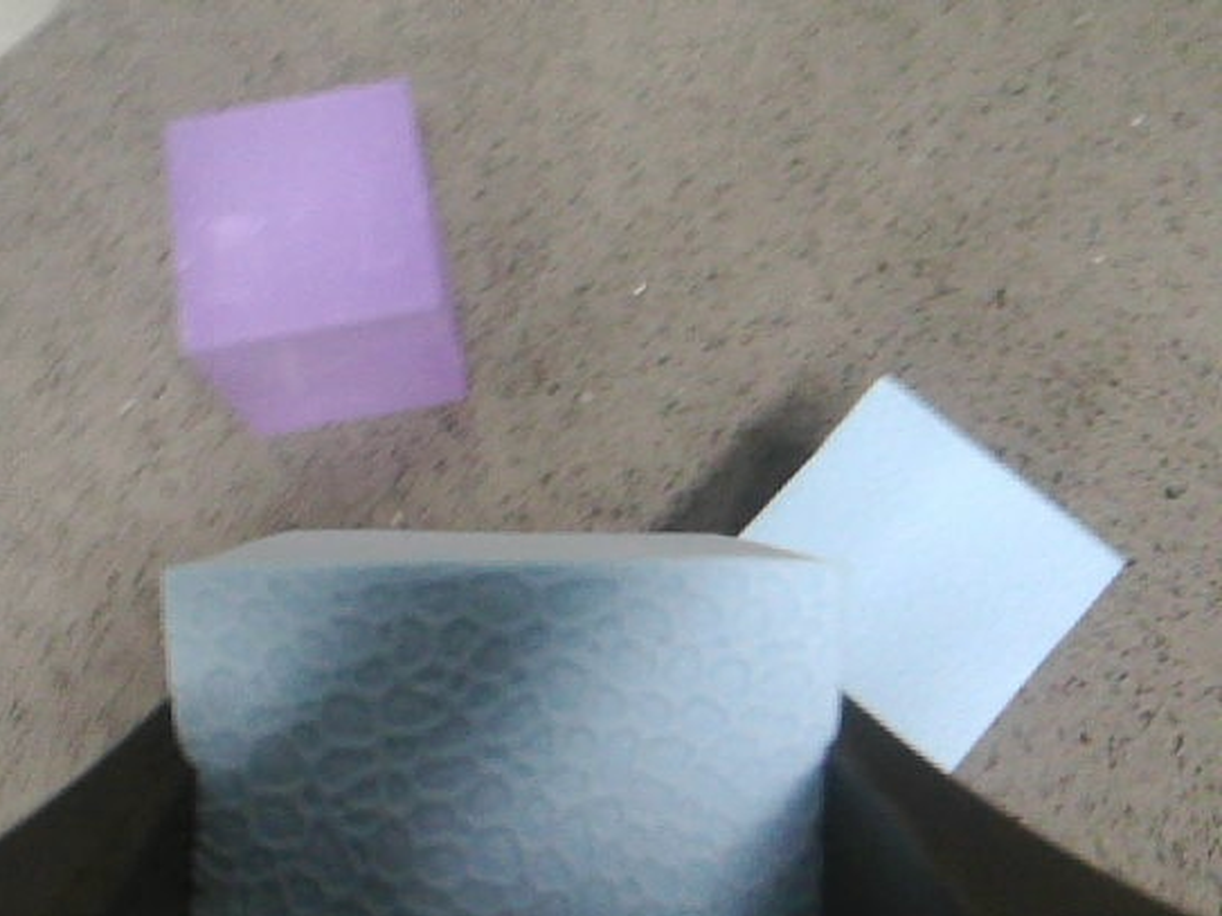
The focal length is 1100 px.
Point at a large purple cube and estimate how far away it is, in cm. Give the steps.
Pixel: (313, 291)
Edge pixels: (278, 101), (336, 420)
Apparent size = sqrt((336 - 278)^2 + (420 - 101)^2) = 324 px
True size: about 8.0 cm
Depth = focal length * true size / apparent size = 1100 * 8.0 / 324 = 27.2 cm
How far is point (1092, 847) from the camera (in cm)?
26.2
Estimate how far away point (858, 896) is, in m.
0.090
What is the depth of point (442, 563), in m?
0.093
